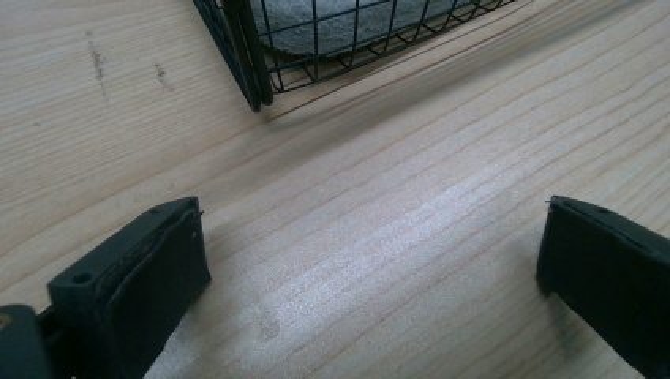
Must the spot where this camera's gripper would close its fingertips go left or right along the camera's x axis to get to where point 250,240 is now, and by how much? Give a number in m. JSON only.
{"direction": "left", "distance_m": 0.035}

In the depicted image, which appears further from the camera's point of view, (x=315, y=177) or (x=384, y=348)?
(x=315, y=177)

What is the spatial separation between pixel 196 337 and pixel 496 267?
3.35 inches

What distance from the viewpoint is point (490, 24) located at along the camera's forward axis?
14.3 centimetres

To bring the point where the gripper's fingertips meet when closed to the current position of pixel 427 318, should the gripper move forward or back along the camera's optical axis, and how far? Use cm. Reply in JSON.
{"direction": "back", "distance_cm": 2.1}

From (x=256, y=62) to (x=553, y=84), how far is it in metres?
0.109

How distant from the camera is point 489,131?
11.9 centimetres

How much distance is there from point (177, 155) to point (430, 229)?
0.282 ft

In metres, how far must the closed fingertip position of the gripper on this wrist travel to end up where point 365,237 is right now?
0.013

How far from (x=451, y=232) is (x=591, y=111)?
7.3cm

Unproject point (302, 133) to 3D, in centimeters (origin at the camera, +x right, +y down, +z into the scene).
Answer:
(-1.1, -2.0, 11.9)

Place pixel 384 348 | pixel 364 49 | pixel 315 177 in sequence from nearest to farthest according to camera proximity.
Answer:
pixel 384 348
pixel 315 177
pixel 364 49

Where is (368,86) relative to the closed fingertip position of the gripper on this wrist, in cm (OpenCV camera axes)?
(0.3, -4.6, 1.5)

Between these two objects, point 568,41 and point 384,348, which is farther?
point 568,41

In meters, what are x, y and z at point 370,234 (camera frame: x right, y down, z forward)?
(0.011, 0.013, 0.103)

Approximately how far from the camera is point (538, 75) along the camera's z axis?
0.428ft

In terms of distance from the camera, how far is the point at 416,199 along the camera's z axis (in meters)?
0.108

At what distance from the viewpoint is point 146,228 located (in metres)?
0.068

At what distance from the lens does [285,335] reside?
9.1 cm

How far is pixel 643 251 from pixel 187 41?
15.8 centimetres

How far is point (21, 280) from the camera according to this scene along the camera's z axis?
0.097 metres

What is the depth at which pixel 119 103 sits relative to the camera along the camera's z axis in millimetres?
126

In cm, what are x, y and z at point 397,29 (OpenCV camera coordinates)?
(2.3, -5.8, 12.4)

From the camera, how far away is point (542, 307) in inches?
3.67

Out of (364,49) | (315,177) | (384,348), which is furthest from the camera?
(364,49)

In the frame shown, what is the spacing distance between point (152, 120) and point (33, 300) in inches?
2.54
